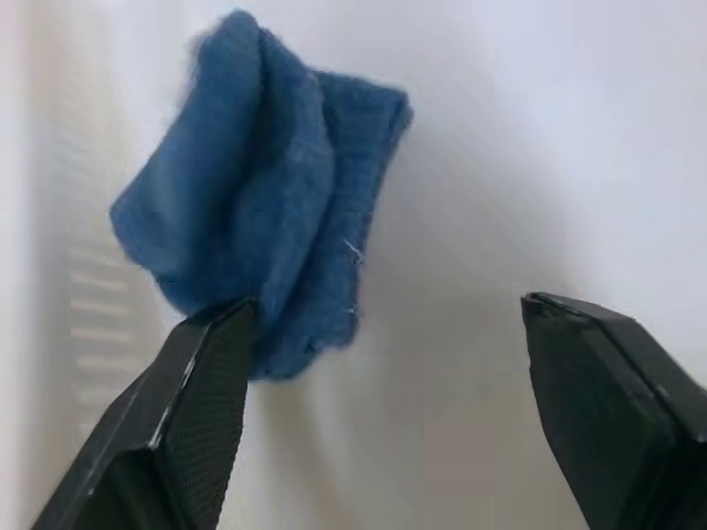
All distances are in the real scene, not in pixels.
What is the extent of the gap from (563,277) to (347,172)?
0.06m

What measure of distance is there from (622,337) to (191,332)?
0.232 ft

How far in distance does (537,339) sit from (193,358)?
2.73 inches

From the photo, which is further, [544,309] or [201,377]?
[544,309]

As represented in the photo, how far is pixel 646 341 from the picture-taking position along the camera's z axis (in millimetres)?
68

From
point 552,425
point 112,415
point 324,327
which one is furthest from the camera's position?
point 324,327

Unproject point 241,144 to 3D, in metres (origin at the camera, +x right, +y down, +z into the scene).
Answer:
(-0.026, -0.029, 0.105)

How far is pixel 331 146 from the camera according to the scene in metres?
0.12

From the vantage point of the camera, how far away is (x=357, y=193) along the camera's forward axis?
11.4 centimetres

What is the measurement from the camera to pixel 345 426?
11.6cm

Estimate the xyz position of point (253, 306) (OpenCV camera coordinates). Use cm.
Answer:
(-2.1, 0.9, 9.8)

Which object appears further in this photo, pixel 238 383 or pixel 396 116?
pixel 396 116

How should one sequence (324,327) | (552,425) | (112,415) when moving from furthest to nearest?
(324,327)
(552,425)
(112,415)

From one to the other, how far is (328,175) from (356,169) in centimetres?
1.1

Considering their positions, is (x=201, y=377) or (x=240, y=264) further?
(x=240, y=264)

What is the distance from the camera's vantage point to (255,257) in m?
0.10

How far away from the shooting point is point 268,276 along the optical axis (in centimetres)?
10.1

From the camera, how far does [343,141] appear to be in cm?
11.8

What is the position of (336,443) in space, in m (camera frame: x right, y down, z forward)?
(-0.003, 0.051, 0.123)

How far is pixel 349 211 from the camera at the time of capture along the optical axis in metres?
0.11

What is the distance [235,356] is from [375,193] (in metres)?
0.06

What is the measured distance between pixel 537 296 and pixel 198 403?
74 mm

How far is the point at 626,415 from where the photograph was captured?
0.203ft
